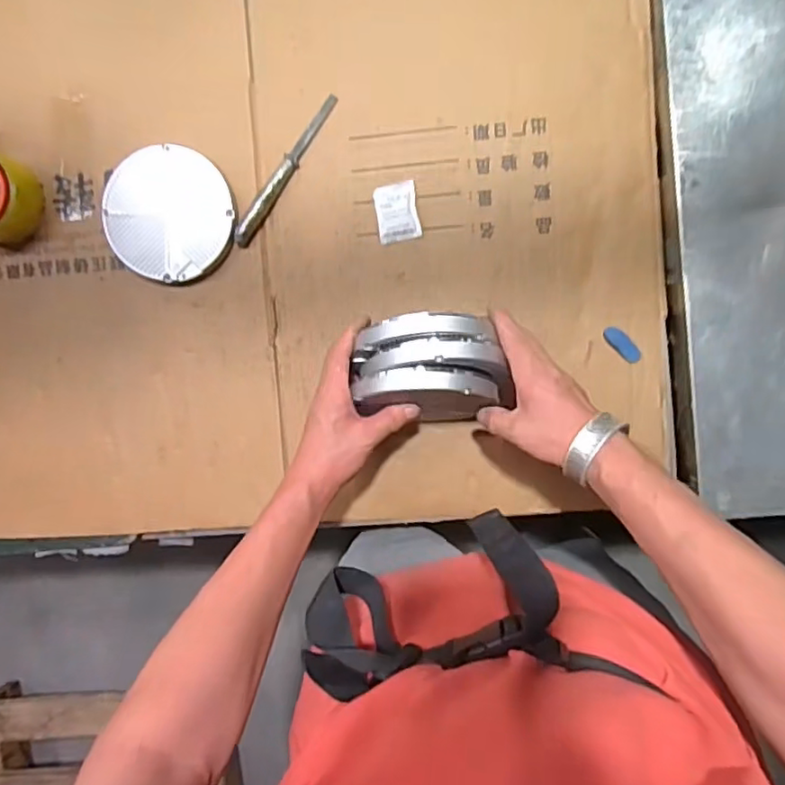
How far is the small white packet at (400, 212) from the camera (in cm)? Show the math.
Opposite edges: (392, 184), (402, 241)
Actual size parallel to the image plane: about 6.1 cm
Apparent size = sqrt((402 - 392)^2 + (241 - 184)^2) = 58 px
Focal length: about 600 px
Distance from the camera = focal length * actual size / apparent size = 600 * 6.1 / 58 = 63.1 cm
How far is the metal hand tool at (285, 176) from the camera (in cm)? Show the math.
Opposite edges: (335, 95), (236, 246)
Actual size parallel to the image plane: about 19.1 cm
Apparent size = sqrt((335 - 236)^2 + (246 - 95)^2) = 181 px
Distance from the camera = focal length * actual size / apparent size = 600 * 19.1 / 181 = 63.3 cm
